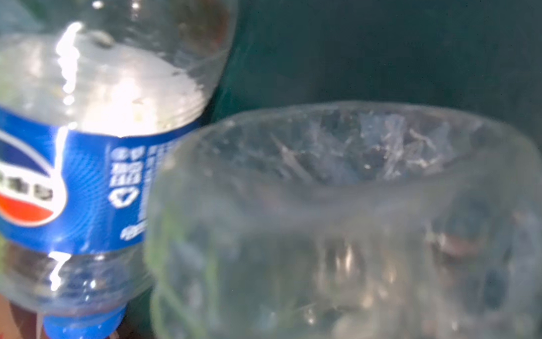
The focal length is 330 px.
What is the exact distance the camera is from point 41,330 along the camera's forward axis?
185mm

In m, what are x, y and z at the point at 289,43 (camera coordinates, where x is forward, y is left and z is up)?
(0.108, -0.007, 0.037)

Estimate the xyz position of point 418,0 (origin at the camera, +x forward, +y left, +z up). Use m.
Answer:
(0.081, -0.039, 0.041)

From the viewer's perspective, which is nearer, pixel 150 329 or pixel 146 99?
pixel 146 99

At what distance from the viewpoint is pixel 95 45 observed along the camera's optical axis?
0.095 meters

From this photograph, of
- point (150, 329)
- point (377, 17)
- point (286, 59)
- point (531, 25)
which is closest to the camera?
point (531, 25)

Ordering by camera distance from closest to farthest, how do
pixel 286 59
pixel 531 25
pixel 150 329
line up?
pixel 531 25 < pixel 286 59 < pixel 150 329

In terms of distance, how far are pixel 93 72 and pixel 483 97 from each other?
9.9 centimetres

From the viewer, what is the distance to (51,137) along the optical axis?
0.324ft

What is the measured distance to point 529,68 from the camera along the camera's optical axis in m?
0.069

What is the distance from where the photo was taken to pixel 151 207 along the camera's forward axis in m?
0.114

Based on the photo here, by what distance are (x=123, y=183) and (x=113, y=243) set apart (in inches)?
0.81

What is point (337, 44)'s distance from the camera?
9.8 centimetres

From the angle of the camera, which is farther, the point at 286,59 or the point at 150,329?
the point at 150,329

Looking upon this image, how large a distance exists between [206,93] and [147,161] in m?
0.026

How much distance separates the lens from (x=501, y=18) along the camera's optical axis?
7.1 cm

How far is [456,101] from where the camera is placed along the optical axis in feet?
0.265

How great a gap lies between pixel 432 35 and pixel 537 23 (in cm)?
2.4

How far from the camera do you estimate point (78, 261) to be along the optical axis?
0.382 ft

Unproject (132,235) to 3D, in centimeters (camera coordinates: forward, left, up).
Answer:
(11.6, 4.1, -1.9)

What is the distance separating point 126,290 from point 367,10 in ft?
0.380

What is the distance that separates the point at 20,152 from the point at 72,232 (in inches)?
0.94

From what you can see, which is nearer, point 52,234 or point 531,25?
point 531,25
